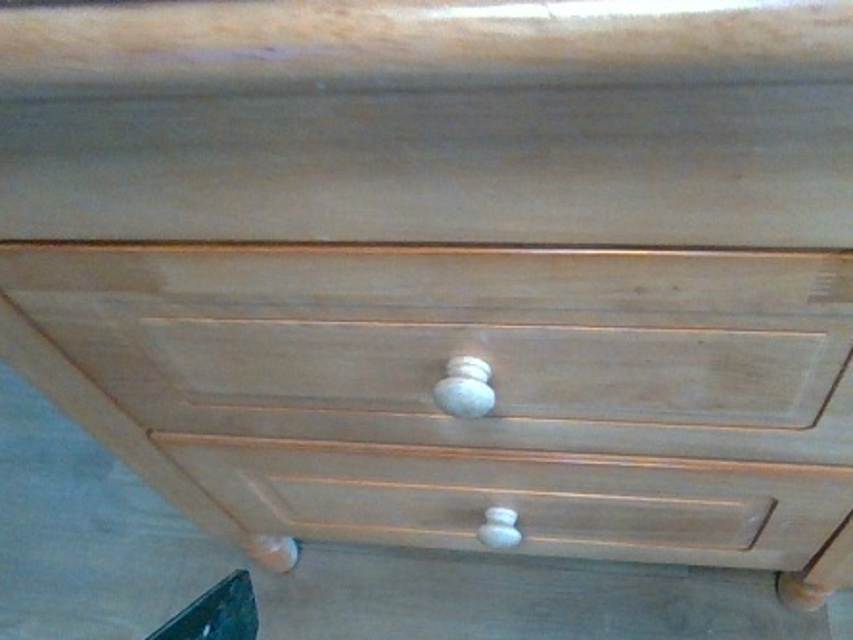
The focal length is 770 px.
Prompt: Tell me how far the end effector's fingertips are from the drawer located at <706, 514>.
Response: 32.4 cm

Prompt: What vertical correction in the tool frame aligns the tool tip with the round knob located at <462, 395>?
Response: 7.3 cm down

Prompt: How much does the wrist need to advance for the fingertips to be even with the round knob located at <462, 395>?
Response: 18.9 cm

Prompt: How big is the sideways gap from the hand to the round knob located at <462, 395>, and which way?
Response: 1.8 cm left

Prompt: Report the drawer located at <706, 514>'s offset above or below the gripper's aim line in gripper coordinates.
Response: 17.6 cm down

